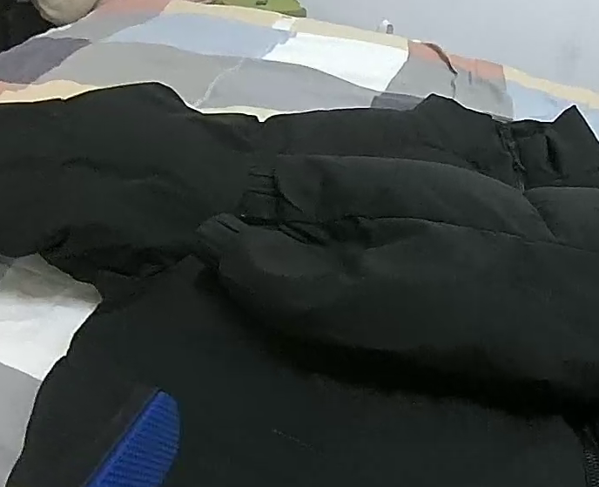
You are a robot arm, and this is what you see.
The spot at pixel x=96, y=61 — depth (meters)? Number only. 0.671
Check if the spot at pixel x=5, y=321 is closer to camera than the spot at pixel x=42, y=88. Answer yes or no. yes
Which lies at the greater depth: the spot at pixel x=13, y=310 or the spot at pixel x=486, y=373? spot at pixel x=13, y=310
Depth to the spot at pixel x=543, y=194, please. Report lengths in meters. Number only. 0.309
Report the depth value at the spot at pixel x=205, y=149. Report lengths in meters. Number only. 0.388
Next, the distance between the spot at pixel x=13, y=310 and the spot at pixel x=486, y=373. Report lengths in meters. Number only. 0.297
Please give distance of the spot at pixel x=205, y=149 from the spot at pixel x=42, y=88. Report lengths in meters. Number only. 0.352
